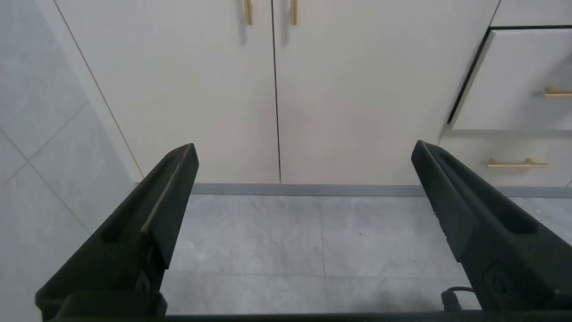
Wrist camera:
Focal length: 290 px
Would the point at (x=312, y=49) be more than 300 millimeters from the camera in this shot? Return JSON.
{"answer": true}
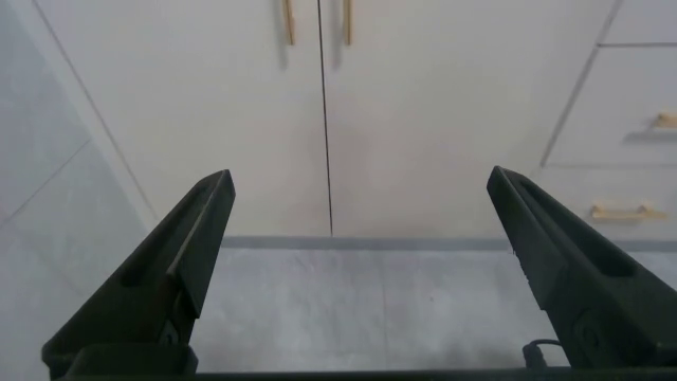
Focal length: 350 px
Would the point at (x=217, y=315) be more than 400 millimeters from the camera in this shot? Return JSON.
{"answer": true}
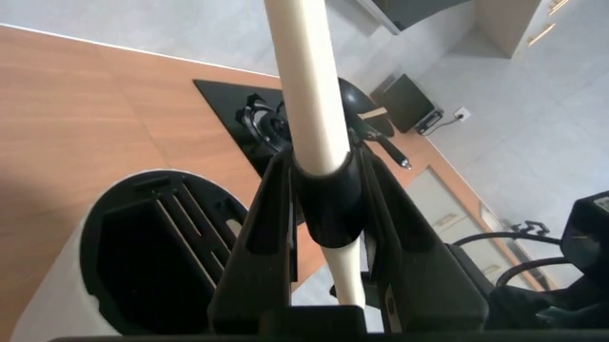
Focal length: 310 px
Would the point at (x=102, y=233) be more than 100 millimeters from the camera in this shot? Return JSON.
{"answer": true}
